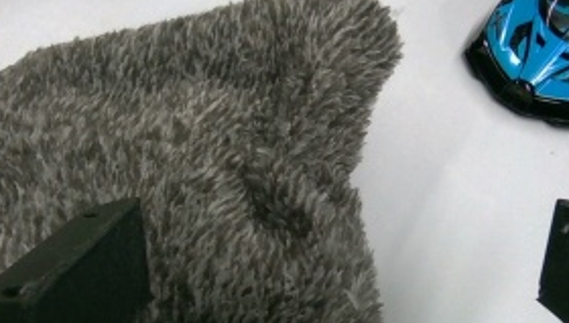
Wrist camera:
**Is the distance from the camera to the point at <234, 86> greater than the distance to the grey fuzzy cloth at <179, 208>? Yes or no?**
Yes

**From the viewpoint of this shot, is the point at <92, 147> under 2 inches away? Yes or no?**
No

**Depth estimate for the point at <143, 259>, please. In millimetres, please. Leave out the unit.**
89

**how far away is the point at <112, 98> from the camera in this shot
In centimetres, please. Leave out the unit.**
14.0

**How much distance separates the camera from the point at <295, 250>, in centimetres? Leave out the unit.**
10.3

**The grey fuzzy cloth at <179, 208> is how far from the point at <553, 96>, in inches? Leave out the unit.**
6.7

